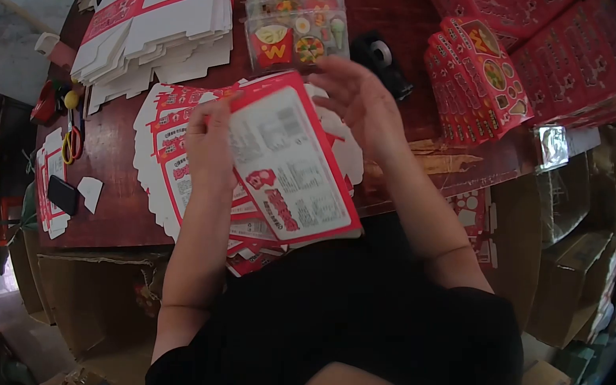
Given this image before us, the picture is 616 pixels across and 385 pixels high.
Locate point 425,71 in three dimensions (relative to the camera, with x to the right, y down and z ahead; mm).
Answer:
(268, -263, 449)

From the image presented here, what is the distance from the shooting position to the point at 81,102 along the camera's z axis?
1.417 ft

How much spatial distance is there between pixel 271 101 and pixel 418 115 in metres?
0.343

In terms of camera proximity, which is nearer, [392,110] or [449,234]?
[392,110]

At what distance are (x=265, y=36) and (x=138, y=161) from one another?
35.2cm

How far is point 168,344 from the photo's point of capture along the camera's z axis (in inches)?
8.24

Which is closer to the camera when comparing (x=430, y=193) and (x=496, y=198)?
(x=430, y=193)

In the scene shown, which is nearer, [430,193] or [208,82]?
[430,193]

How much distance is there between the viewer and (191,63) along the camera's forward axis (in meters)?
0.440

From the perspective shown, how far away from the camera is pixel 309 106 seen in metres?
0.247

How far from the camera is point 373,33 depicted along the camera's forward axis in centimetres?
37.9

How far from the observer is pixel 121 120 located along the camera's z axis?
1.455ft

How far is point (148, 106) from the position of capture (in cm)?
40.2

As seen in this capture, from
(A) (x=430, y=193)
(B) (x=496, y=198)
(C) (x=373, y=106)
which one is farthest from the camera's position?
(B) (x=496, y=198)

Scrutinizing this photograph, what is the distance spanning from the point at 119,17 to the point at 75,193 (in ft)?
1.554

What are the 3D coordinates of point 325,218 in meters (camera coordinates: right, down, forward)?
(0.023, 0.033, 0.312)

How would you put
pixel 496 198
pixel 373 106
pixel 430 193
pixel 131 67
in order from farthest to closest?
pixel 496 198 → pixel 131 67 → pixel 430 193 → pixel 373 106

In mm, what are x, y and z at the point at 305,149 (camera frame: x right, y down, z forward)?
(-3, -47, 267)

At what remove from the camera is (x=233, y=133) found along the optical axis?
0.266m

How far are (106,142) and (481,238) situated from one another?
1.414 meters

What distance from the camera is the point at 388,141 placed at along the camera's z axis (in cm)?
26.5

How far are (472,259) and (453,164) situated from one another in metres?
0.231

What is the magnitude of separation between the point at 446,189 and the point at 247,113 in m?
0.422
